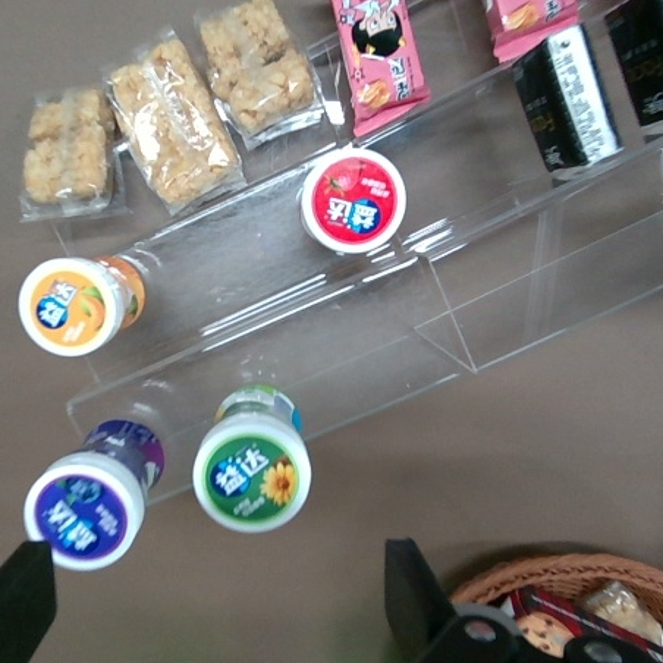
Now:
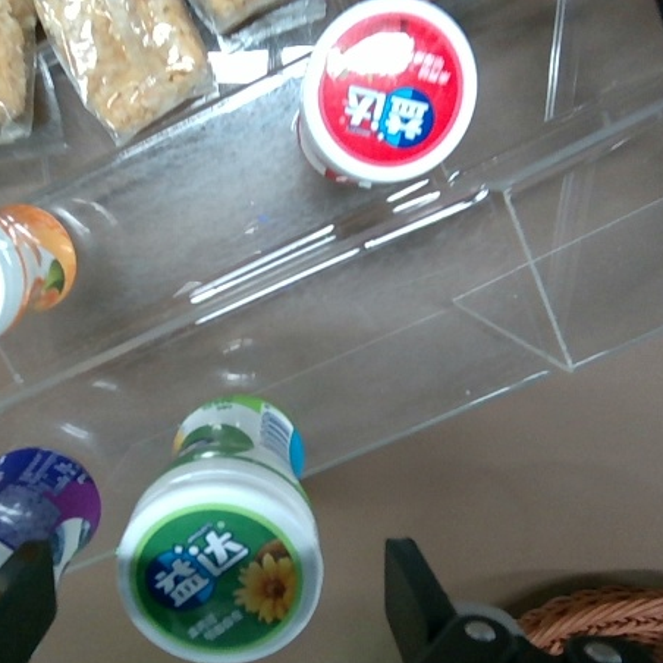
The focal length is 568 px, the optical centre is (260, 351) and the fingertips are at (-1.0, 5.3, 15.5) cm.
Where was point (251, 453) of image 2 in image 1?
[269, 411]
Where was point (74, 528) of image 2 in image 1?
[151, 469]
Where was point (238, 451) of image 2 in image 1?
[261, 410]
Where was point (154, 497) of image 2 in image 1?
[215, 433]
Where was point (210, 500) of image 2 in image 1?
[248, 432]
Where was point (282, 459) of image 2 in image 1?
[287, 419]
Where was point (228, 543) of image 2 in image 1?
[258, 456]
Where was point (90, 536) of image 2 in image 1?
[159, 476]
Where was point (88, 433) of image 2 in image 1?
[157, 410]
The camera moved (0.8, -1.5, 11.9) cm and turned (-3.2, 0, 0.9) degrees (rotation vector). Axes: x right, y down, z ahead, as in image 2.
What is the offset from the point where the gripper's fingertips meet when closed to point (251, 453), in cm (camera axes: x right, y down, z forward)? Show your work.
Same point in image 1: (269, 411)
Lens distortion: small
Without the rotation = (269, 411) rotated by (3.2, 0, -0.9) degrees = (270, 379)
Shift in y = 379 - 453 = -74 px
Pixels from centre = 379 - 351 = 28 px
Depth = (focal length * move down - pixels from centre * move ahead) / shift = (568 * (-1.5) - 28 * 11.9) / (-74) = (-852 - 333.2) / (-74) = -1185.2 / (-74) = 16.0 cm
Right of the camera = (x - centre x) * depth / focal length = (251 - 260) * 16.0 / 568 = -0.3 cm
Down from the camera = (y - centre y) * depth / focal length = (453 - 351) * 16.0 / 568 = 2.9 cm
Offset = (right, down, depth) - fingertips = (-0.3, 2.9, 16.0) - (-1.0, 5.3, 15.5) = (0.7, -2.4, 0.5) cm
Between the fingers? no
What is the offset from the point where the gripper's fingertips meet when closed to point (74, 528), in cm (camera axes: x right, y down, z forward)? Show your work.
Same point in image 1: (151, 469)
Lens distortion: small
Without the rotation = (151, 469) rotated by (3.2, 0, -0.9) degrees = (154, 438)
Shift in y = 438 - 528 = -90 px
Pixels from centre = 438 - 351 = 87 px
Depth = (focal length * move down - pixels from centre * move ahead) / shift = (568 * (-1.5) - 87 * 11.9) / (-90) = (-852 - 1035.3) / (-90) = -1887.3 / (-90) = 21.0 cm
Right of the camera = (x - centre x) * depth / focal length = (74 - 260) * 21.0 / 568 = -6.9 cm
Down from the camera = (y - centre y) * depth / focal length = (528 - 351) * 21.0 / 568 = 6.5 cm
Offset = (right, down, depth) - fingertips = (-6.9, 6.5, 21.0) - (-1.0, 5.3, 15.5) = (-5.9, 1.2, 5.5) cm
Between the fingers? no
